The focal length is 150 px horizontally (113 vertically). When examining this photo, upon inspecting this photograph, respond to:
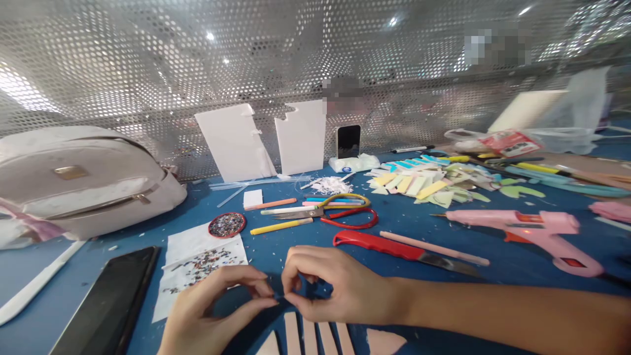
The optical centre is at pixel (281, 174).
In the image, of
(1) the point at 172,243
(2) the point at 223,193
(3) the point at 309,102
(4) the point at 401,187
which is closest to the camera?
(1) the point at 172,243

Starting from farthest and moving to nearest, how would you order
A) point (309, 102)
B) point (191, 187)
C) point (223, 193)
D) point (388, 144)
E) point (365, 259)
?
point (388, 144), point (191, 187), point (223, 193), point (309, 102), point (365, 259)

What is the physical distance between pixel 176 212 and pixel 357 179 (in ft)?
1.591

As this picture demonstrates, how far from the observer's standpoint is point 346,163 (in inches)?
18.06

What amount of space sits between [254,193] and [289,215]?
13.0 cm

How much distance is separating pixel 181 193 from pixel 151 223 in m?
0.109

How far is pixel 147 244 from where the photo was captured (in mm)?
295

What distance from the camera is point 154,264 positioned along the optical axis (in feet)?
0.832

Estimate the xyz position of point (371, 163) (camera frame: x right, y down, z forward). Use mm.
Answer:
(265, -45, 452)

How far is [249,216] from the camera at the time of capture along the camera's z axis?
13.20 inches

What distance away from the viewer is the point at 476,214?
0.796ft

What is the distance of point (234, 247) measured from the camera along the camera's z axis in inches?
10.71

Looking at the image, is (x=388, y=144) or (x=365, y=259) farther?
(x=388, y=144)

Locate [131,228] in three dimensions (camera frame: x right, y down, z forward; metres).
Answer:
(-0.329, 0.157, 0.336)

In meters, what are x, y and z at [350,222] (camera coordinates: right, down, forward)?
(0.134, 0.121, 0.295)

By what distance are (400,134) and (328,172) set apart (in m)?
0.369

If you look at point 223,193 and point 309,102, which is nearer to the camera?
point 309,102

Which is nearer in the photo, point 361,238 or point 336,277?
point 336,277

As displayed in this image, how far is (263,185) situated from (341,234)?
0.822 ft

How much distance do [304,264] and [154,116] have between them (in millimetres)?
498

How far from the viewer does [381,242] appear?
23.8 centimetres

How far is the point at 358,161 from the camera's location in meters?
0.458

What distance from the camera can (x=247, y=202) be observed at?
38.1 cm
